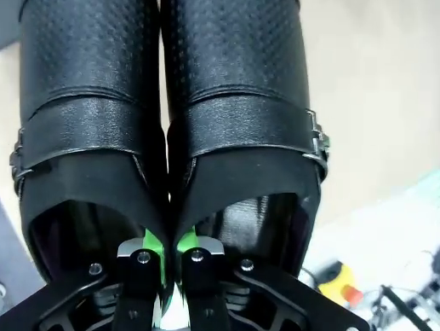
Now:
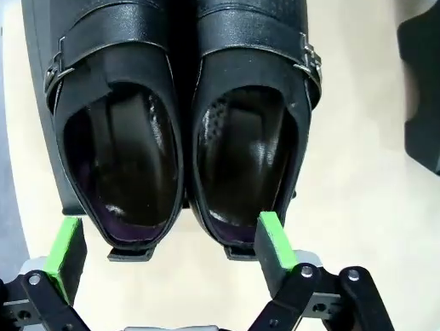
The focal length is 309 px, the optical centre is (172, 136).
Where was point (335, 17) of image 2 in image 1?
out of view
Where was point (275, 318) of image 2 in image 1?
on the gripper
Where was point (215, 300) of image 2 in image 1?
hidden
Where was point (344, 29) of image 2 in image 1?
out of view
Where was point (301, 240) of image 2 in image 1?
hidden
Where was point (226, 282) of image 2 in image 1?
hidden
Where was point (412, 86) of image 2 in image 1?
out of view
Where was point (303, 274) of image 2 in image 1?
on the gripper
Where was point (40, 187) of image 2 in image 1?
out of view
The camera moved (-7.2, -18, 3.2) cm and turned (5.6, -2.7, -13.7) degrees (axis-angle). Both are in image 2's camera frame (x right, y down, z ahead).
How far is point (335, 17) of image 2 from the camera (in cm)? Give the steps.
Match in image 1: out of view, so can't triangulate
Depth ≈ 30.3 cm
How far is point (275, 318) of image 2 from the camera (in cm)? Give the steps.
Match in image 1: it moves with the camera, so can't triangulate
Depth ≈ 7.5 cm
